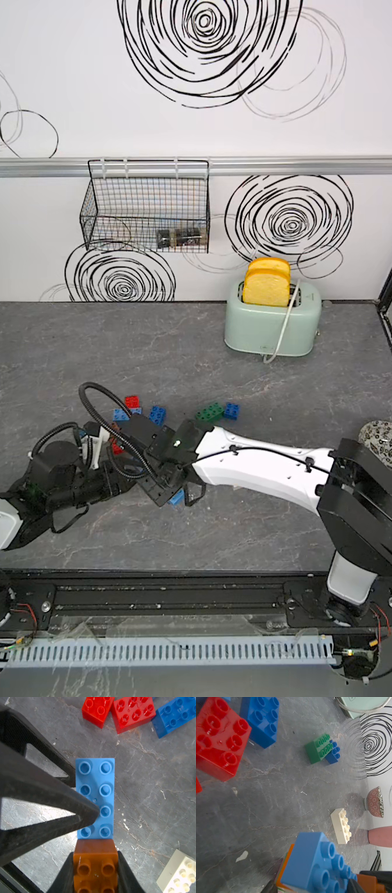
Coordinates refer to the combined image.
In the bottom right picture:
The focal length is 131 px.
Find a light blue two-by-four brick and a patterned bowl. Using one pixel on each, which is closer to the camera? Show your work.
Light blue two-by-four brick: at (313, 865), depth ≈ 7.0 cm
Patterned bowl: at (375, 802), depth ≈ 48.0 cm
Comparison: 7.0 < 48.0
Closer to the camera: light blue two-by-four brick
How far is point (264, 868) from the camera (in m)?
0.131
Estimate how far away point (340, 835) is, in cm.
27.0
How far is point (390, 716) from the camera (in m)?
0.630
